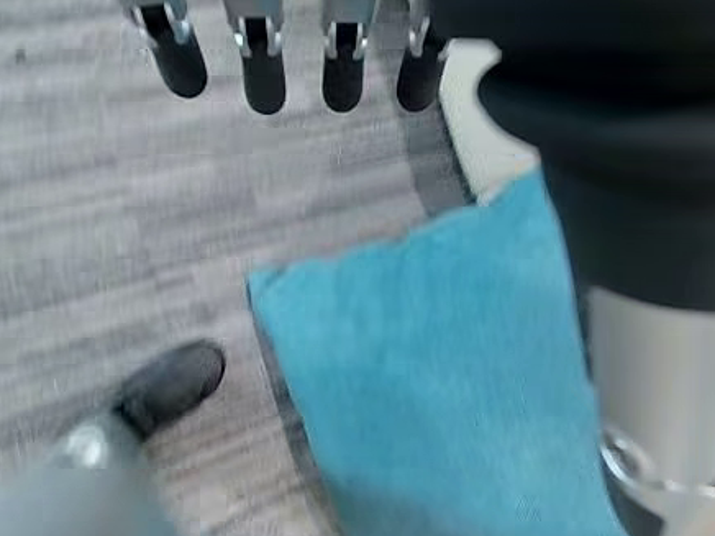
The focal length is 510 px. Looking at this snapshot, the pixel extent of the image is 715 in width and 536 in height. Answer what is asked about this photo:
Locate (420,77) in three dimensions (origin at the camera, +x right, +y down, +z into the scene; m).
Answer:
(0.019, -0.060, 0.162)

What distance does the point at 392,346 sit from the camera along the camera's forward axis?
40.0 centimetres

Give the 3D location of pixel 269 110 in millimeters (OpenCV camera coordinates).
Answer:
(-33, -60, 192)

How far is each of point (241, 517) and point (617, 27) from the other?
0.574m

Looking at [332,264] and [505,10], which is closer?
[505,10]

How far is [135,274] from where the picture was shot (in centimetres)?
53.3

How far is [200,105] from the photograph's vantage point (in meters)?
0.583

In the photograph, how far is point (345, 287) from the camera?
1.461 ft

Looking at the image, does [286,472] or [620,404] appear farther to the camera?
[286,472]

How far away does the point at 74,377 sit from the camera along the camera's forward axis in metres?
0.503

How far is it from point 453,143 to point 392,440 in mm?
407

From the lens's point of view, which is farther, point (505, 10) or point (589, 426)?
point (589, 426)

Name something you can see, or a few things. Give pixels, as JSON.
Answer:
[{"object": "blue cushion", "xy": [437, 381]}]

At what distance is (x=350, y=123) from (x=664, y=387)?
0.599 meters

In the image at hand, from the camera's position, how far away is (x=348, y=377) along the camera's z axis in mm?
427

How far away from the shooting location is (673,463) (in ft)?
0.255

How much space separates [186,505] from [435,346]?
325 millimetres

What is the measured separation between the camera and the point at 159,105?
0.570 meters
